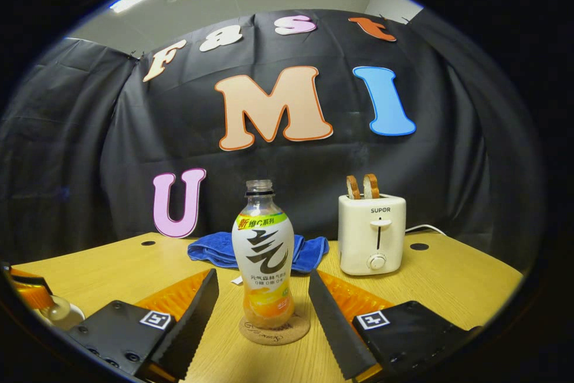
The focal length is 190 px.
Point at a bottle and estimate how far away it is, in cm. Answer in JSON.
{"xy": [262, 236], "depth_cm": 17.3}
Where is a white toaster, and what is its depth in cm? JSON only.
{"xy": [372, 217], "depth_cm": 30.0}
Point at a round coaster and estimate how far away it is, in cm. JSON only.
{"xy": [286, 334], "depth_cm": 18.5}
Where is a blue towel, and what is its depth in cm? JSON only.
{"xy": [210, 249], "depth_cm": 49.2}
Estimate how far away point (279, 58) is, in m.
0.68
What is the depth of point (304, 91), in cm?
67.2
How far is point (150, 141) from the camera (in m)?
0.86
